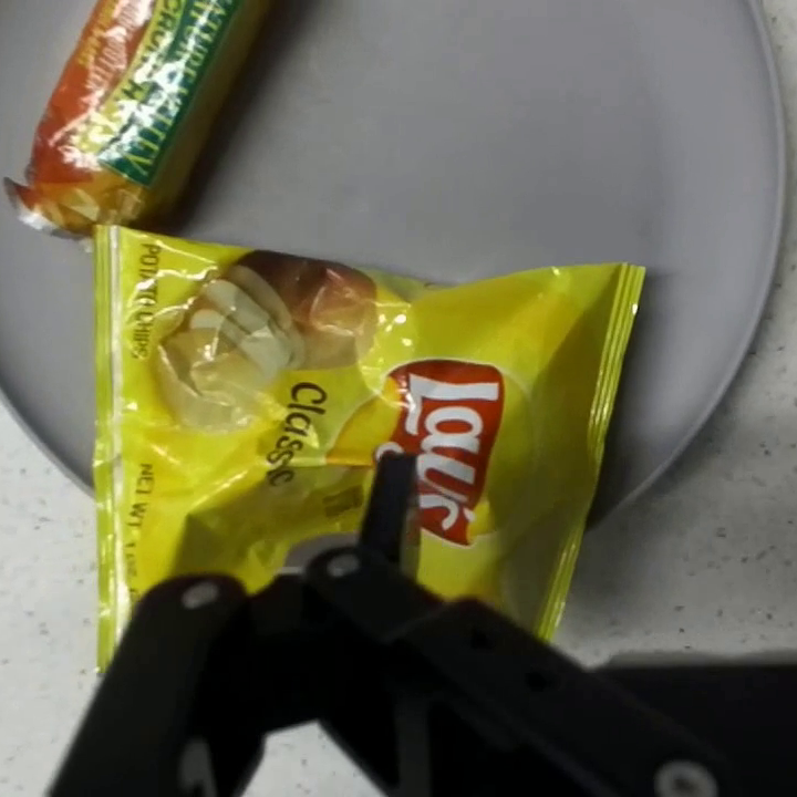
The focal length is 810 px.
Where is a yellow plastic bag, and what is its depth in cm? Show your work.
Pixel: (292, 366)
Opposite edges: (98, 446), (602, 448)
Apparent span = √((602 - 98)² + (448 - 446)²) = 504 px
Real span ≈ 15.1 cm
Distance from the camera = focal length · real span / apparent span = 810 · 15.1 / 504 = 24.3 cm
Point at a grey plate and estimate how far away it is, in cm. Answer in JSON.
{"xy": [459, 140], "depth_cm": 25.5}
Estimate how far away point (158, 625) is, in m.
0.099
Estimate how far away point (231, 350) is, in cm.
23.6
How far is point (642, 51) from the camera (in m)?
0.247
